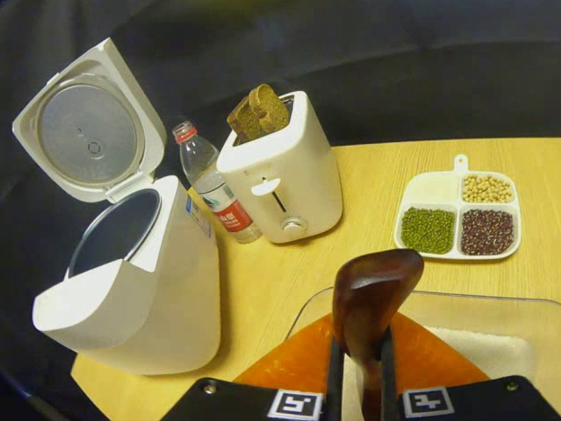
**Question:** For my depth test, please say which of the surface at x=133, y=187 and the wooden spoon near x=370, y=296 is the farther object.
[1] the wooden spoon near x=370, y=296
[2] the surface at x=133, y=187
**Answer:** [2]

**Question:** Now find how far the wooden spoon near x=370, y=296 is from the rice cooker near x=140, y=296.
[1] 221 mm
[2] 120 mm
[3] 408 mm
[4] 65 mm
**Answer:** [1]

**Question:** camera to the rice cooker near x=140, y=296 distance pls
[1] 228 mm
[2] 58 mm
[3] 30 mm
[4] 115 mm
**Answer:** [1]

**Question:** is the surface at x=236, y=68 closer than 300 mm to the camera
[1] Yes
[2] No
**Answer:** [2]

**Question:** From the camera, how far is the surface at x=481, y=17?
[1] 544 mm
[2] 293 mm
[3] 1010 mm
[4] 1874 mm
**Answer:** [2]

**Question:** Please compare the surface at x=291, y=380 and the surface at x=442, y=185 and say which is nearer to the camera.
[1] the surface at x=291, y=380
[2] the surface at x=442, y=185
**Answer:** [1]

